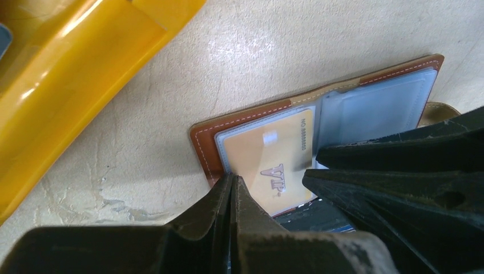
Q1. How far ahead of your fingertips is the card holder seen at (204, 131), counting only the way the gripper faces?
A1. 0.9 cm.

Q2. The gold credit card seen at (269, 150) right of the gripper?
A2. Yes.

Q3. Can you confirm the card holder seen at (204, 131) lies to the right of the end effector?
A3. No.

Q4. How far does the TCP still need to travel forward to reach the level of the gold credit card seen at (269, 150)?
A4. 1.3 cm.

